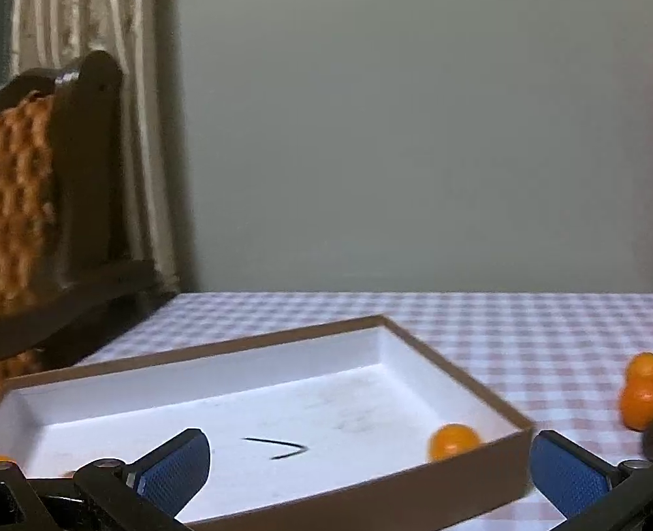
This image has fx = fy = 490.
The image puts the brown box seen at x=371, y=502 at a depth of 0.20 m.
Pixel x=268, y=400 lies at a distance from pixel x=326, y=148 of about 0.41 m.
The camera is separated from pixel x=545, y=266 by 0.61 m.
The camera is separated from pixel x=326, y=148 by 0.68 m.
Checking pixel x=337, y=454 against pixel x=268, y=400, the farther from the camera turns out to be pixel x=268, y=400.
